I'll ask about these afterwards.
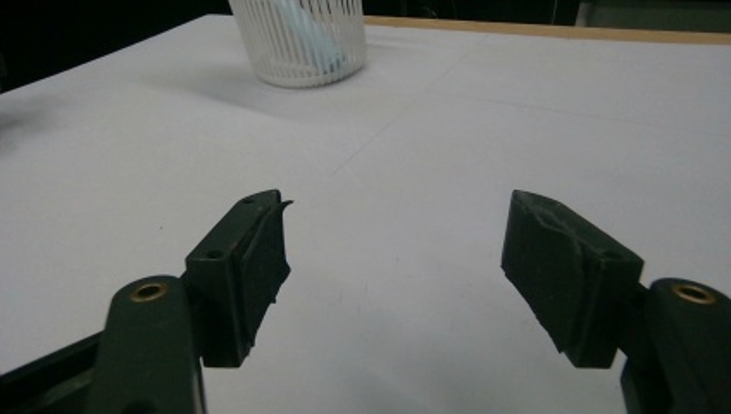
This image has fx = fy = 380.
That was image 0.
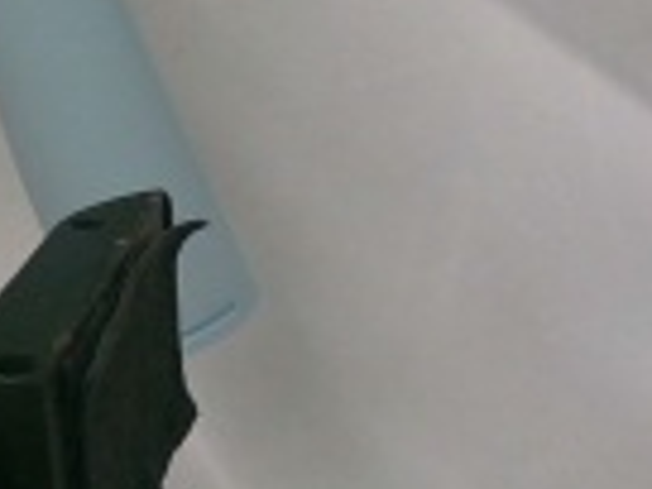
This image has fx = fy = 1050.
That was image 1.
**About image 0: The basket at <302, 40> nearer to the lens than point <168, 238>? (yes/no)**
No

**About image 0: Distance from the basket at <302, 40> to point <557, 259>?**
About 30.2cm

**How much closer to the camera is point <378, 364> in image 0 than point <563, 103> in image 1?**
11.6cm

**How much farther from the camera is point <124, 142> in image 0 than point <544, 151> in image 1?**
7.0cm

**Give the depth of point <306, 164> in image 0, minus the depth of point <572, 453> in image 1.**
6.1cm

